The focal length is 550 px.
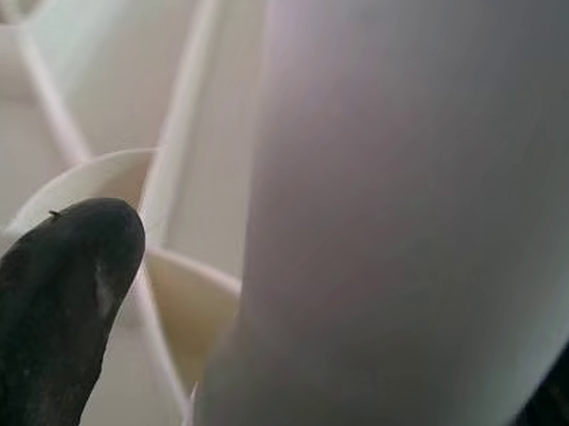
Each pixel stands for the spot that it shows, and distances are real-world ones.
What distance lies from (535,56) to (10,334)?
0.190 ft

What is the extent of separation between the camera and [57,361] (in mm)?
68

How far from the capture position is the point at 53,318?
0.220ft

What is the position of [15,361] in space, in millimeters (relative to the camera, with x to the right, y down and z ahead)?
(-30, 16, 61)

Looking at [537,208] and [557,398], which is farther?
[557,398]

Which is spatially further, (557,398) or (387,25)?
(557,398)

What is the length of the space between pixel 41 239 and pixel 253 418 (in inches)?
1.50

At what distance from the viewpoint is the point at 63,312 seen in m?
0.069

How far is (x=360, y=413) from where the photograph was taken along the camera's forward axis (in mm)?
57

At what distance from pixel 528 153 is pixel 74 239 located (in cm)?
5.9

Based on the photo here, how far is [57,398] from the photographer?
0.066 meters

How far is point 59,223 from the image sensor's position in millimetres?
81

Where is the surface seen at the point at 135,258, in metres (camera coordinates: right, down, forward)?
(-0.024, 0.007, 0.089)

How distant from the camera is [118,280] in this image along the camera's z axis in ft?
0.272

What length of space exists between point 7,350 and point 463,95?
53 mm

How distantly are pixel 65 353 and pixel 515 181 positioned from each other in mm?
56

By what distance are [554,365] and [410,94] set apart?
39 mm

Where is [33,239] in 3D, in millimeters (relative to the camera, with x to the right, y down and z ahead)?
(-36, 4, 77)

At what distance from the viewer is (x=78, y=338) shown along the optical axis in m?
0.072

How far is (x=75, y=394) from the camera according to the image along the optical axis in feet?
0.227
